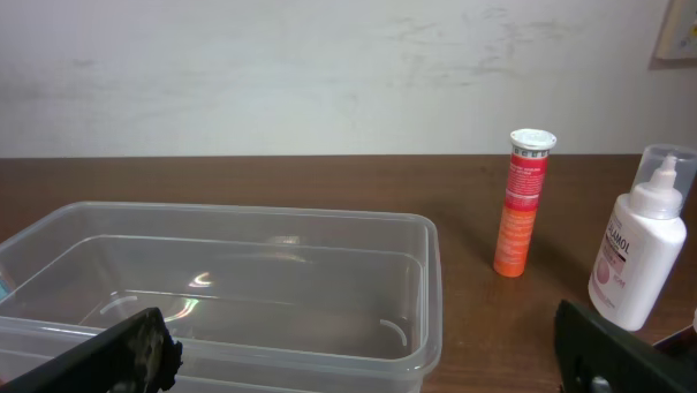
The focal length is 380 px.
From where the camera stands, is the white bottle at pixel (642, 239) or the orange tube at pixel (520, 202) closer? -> The white bottle.
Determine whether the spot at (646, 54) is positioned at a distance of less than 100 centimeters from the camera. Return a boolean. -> True
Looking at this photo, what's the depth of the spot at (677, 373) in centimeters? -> 6.3 centimeters.
